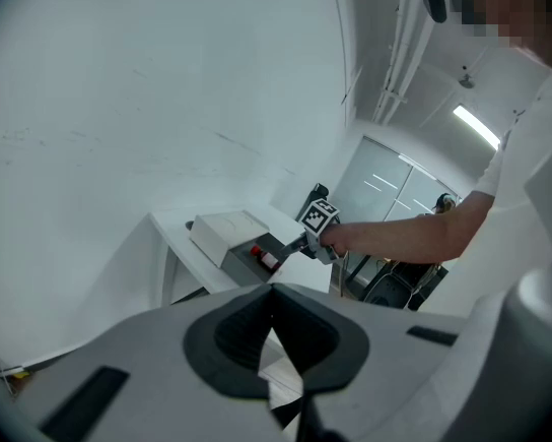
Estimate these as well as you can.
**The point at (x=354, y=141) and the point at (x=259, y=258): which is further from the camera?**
point at (x=354, y=141)

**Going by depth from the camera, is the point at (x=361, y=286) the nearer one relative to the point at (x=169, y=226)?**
No

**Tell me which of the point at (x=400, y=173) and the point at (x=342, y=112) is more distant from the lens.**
point at (x=400, y=173)

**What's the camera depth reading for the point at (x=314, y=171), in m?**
1.80

